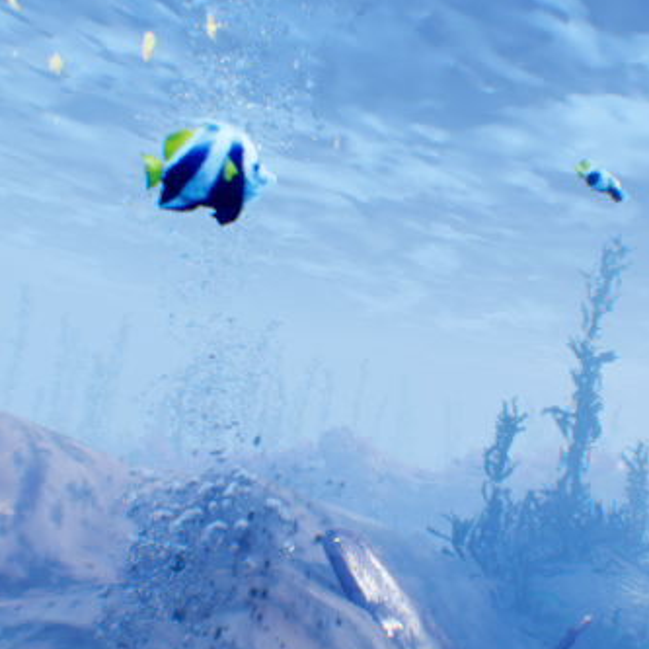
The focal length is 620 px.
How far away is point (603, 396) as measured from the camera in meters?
73.1

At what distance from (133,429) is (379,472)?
43849 millimetres

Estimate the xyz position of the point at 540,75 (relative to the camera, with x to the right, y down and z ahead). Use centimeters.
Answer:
(521, -593, 1469)

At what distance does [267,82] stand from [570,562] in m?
14.3

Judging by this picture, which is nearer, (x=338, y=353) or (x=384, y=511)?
(x=384, y=511)

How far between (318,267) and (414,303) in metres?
8.04

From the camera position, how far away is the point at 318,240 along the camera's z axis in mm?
31824

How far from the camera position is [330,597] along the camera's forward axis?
6.49 meters

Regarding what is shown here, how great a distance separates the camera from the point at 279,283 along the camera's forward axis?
43.9 metres

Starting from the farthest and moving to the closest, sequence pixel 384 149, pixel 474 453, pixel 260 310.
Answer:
pixel 260 310 → pixel 474 453 → pixel 384 149

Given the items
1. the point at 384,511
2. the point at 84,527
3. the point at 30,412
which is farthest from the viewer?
the point at 30,412

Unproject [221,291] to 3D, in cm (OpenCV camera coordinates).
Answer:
(-808, -258, 5117)

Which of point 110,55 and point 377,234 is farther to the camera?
point 377,234

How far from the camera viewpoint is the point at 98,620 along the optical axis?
18.0 feet

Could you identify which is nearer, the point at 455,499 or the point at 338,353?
the point at 455,499

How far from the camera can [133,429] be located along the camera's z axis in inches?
2439

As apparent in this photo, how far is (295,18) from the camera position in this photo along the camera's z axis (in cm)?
1468

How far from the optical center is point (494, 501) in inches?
477

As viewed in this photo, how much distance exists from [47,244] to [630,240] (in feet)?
126

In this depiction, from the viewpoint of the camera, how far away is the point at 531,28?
13199 millimetres

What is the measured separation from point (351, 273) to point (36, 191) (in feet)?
56.3

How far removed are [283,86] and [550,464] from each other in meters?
18.0

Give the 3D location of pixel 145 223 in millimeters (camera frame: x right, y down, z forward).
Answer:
(-9578, -5447, 35008)
